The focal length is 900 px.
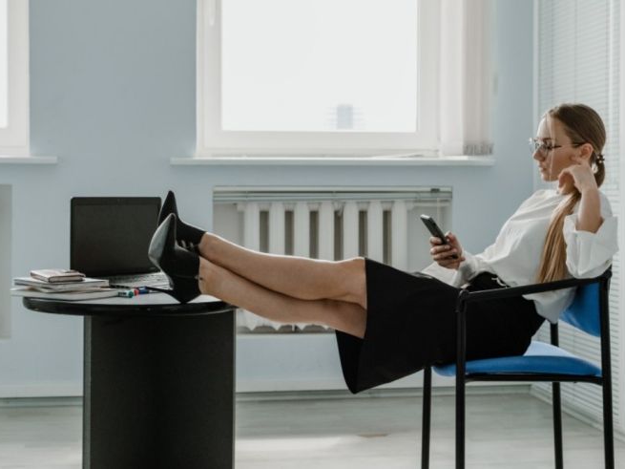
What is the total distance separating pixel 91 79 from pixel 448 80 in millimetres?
1459

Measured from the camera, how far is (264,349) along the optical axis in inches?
146

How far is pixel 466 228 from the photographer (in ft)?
12.5

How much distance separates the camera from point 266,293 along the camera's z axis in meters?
2.18

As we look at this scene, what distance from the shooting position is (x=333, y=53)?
3894 mm

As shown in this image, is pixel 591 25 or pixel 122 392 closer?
pixel 122 392

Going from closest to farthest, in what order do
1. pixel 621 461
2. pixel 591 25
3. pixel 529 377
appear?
pixel 529 377 < pixel 621 461 < pixel 591 25

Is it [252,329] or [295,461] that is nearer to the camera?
[295,461]

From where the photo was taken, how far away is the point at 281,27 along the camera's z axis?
12.7 ft

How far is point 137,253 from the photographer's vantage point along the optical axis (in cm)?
251

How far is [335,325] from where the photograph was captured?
2222 mm

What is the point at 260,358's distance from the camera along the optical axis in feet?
12.1

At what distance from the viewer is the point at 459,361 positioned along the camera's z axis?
2.08 meters

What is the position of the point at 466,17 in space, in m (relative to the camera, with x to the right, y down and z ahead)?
(0.63, -0.89, 3.66)

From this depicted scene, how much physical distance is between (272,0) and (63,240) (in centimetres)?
133

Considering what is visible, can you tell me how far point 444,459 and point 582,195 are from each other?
3.61 ft

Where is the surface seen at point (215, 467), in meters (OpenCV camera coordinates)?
(-0.25, 0.61, 2.35)

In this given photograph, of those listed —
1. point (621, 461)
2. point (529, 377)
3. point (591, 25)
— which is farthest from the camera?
point (591, 25)

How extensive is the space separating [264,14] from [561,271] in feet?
6.66

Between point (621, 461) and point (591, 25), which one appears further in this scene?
point (591, 25)

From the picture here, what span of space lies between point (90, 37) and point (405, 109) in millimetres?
1355

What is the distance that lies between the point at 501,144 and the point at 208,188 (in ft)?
4.12

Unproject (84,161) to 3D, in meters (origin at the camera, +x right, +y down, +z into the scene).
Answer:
(-0.91, -0.29, 3.61)
